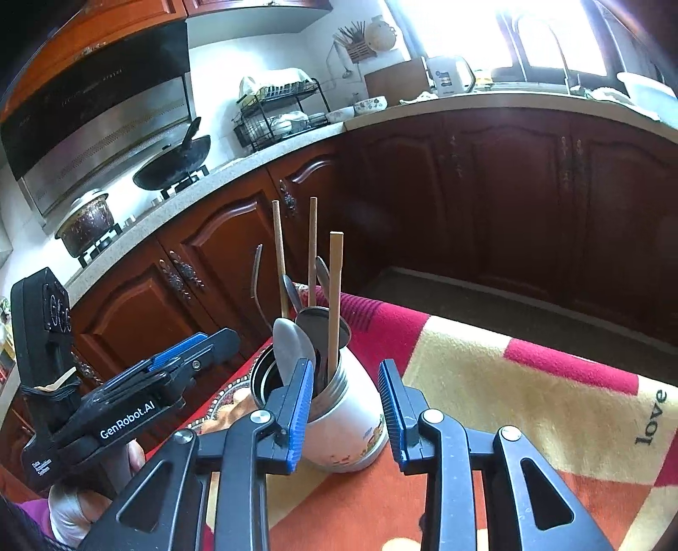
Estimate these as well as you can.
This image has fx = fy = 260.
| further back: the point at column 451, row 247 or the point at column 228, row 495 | The point at column 451, row 247 |
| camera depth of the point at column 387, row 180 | 0.939 meters |
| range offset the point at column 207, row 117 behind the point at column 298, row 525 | 0.735 meters |
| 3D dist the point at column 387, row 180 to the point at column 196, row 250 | 0.733 meters |
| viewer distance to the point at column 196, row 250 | 0.654 meters |
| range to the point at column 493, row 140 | 0.567 meters |
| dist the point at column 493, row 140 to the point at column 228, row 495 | 0.877 meters |
